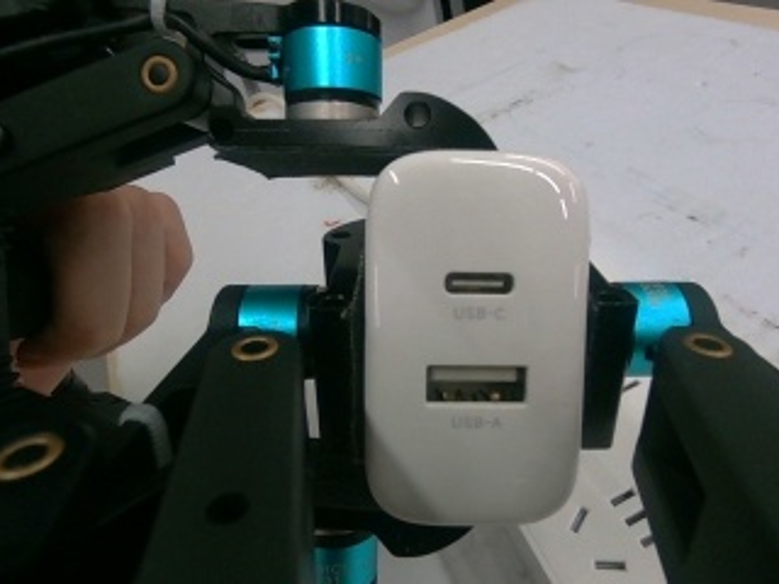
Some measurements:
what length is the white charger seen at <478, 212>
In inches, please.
2.0 inches.
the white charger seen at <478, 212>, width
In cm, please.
3.0 centimeters.
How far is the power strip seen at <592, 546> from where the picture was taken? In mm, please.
143 millimeters.
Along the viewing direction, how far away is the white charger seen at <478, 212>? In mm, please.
70 millimeters.
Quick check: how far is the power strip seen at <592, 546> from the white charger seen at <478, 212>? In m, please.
0.116 meters.
